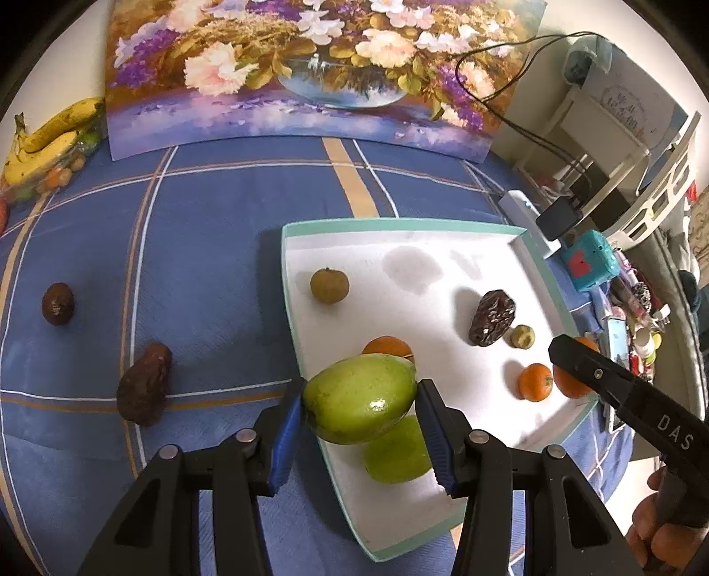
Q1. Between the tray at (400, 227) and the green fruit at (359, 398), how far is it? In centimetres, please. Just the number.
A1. 17.2

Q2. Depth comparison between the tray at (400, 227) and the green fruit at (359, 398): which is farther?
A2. tray

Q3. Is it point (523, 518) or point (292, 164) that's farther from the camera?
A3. point (292, 164)

